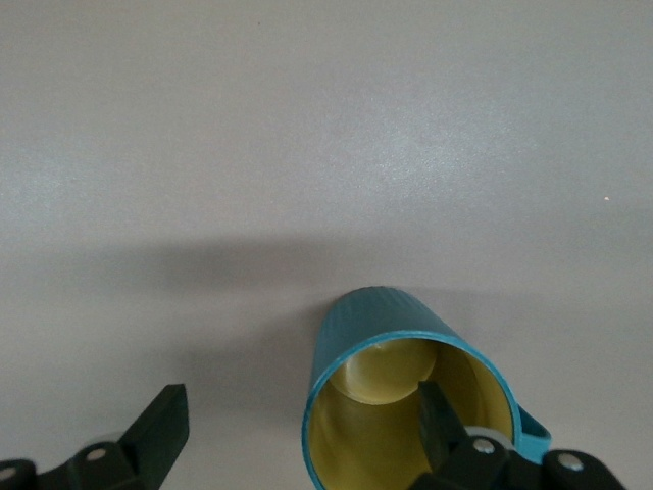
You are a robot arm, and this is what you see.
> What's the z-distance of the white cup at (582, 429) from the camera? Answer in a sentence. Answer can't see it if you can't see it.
can't see it
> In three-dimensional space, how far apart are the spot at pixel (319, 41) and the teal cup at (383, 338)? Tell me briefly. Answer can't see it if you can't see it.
roughly 0.168 m
